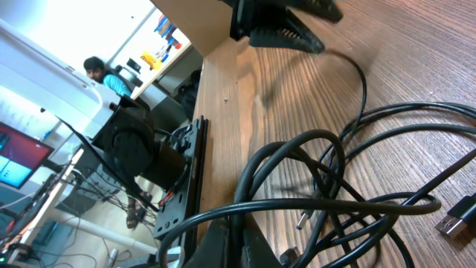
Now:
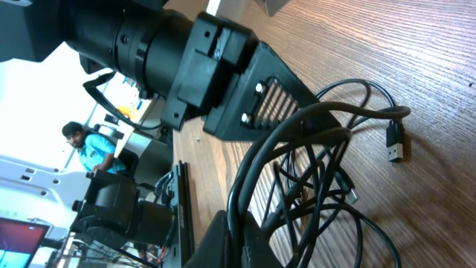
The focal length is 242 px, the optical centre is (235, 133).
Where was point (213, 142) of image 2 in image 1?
[242, 105]
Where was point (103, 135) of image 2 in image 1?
[121, 79]
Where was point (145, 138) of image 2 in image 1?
[161, 92]
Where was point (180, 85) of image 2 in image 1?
moved
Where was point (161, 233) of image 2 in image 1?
[171, 177]
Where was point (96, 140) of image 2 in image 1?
[114, 81]
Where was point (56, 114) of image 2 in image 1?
[81, 45]
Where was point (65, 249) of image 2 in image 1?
[64, 175]
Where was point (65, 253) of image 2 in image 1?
[63, 178]
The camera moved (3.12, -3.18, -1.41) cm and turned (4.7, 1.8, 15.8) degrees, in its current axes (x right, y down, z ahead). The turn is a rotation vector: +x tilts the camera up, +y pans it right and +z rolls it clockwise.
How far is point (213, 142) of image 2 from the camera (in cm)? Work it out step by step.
Same point in image 1: (242, 105)
Lens distortion: small
Without the rotation = (242, 105) rotated by (-4.7, -1.8, -15.8) degrees = (229, 125)
Parallax in y = 125 − 142 = -17 px
Pixels from centre = 125 − 133 = -8 px
Depth = (focal length × move down − pixels from centre × move ahead) ÷ parallax = (242 × (-3.18) − (-8) × (-1.41)) ÷ (-17) = (-769.56 − 11.28) ÷ (-17) = -780.84 ÷ (-17) = 45.9 cm
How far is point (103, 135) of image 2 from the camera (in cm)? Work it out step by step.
Same point in image 1: (121, 79)
Lens distortion: small
Without the rotation = (121, 79) rotated by (-4.7, -1.8, -15.8) degrees = (105, 133)
Parallax in x = 105 − 103 = 2 px, too small to triangulate
Estimated depth ≈ 231.4 cm
